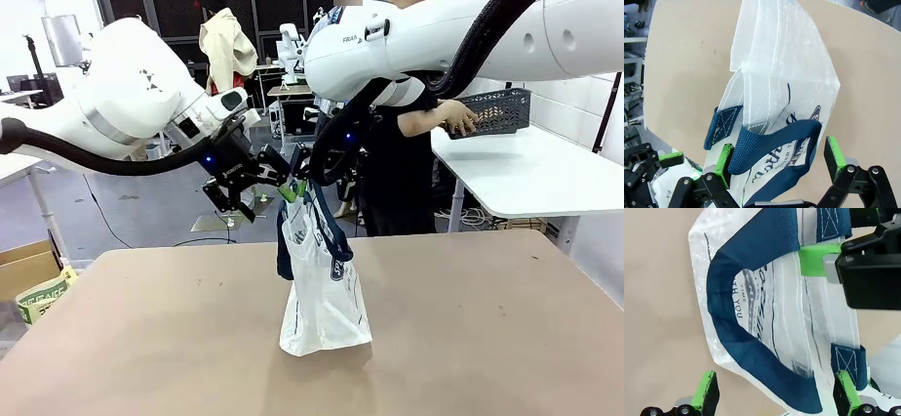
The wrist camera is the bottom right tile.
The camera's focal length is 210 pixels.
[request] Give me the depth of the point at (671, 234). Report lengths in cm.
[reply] 33.6
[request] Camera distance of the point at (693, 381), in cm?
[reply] 37.6
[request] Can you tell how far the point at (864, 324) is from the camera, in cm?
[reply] 56.5
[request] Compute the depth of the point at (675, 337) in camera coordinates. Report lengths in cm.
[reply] 35.7
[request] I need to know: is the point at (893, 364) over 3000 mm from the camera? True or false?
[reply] False
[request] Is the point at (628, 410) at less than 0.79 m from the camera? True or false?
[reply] True
